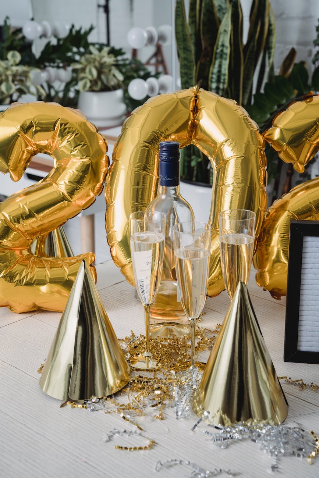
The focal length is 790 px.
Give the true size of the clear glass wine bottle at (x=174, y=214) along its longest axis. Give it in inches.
My estimate is 12.1 in.

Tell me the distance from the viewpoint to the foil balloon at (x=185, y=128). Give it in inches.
I'd estimate 53.2 in.

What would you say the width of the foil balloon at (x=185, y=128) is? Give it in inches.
The foil balloon at (x=185, y=128): about 11.4 in.

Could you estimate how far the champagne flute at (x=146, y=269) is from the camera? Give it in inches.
Close to 42.0 in.

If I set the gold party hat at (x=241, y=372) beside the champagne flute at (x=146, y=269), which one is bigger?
In real life, the champagne flute.

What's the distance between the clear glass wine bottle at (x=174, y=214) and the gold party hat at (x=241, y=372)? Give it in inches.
About 13.2 in, straight-line.

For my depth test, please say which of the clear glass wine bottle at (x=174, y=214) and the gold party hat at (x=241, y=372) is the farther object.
The clear glass wine bottle, it's more distant.

